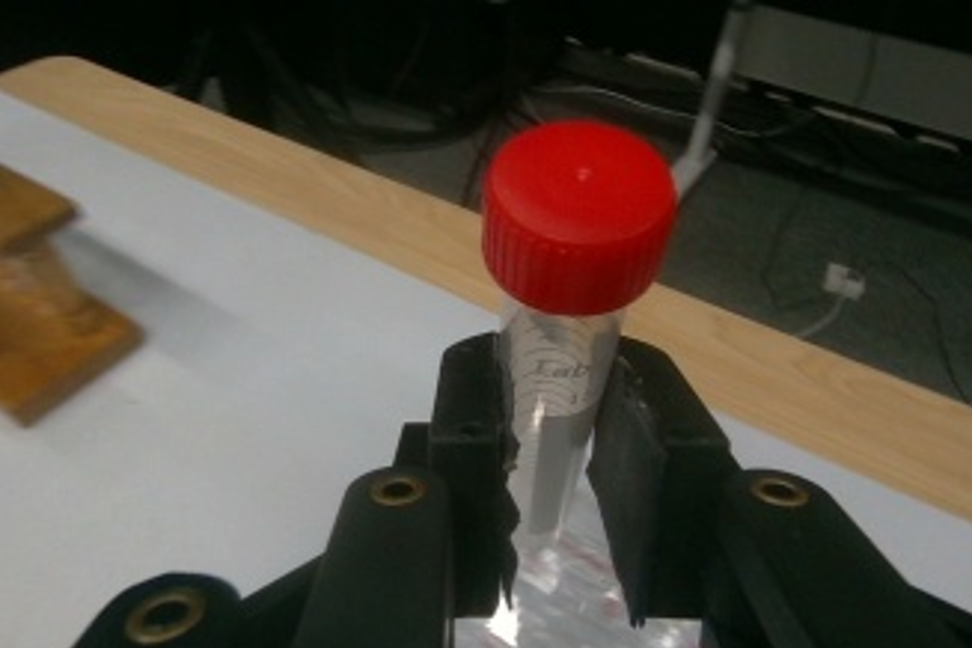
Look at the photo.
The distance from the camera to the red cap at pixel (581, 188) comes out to 6 centimeters.
